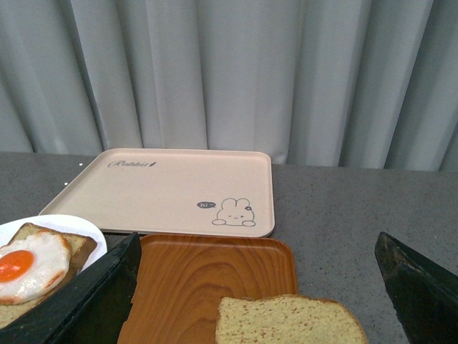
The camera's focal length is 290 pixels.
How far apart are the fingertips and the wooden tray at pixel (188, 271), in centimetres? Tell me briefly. Approximately 29.7 centimetres.
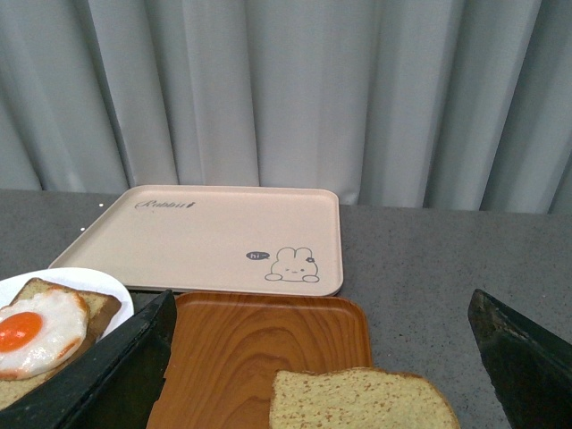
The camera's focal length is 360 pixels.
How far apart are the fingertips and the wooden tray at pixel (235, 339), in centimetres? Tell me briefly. Approximately 29.7 centimetres.
